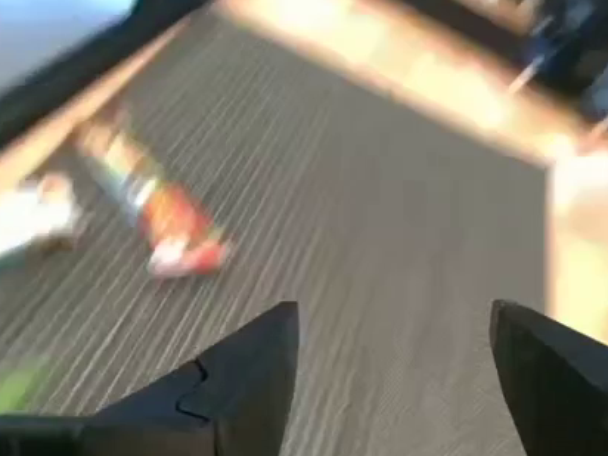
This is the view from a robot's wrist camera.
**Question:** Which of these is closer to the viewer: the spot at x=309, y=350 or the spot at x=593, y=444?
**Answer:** The spot at x=593, y=444, by the look of it.

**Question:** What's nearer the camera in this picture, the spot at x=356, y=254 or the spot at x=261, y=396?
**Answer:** It's the spot at x=261, y=396.

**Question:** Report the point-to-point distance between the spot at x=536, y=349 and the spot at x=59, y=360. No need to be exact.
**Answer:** ~0.23 m

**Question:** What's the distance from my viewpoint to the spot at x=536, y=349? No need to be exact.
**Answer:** Somewhere near 0.08 m.

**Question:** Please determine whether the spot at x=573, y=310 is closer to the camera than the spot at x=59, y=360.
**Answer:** No.

